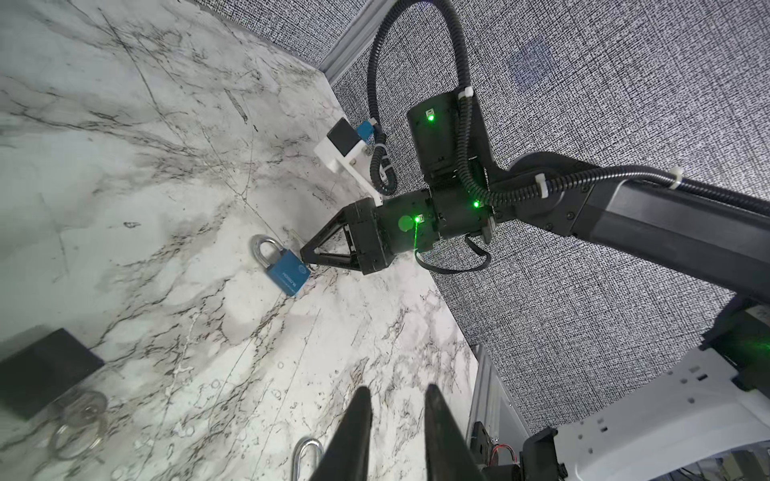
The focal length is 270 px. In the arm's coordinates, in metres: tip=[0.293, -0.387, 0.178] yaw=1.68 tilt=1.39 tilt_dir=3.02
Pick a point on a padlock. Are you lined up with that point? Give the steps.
Padlock: pixel (290, 273)
Where the gripper would land if it went straight down: (394, 402)
Error right in the picture ≈ 0.019 m, ignoring height (the point only appears left of the landing spot because of the viewpoint)
Error up in the picture ≈ 0.153 m
Picture right, in the arm's axes = (cos(yaw), sin(yaw)) = (cos(1.68), sin(1.68)) = (-0.109, 0.994)
Picture up, in the arm's axes = (-sin(yaw), cos(yaw)) = (-0.994, -0.109)
Move = error right · picture right + error up · picture up = 0.019 · (-0.109, 0.994) + 0.153 · (-0.994, -0.109) = (-0.154, 0.002) m
New position = tip + move = (0.293, -0.387) + (-0.154, 0.002) = (0.139, -0.385) m
Length of the move = √((-0.154)² + 0.002²) = 0.154 m
Lined up (within 0.02 m)? 0.154 ≥ 0.02, so no
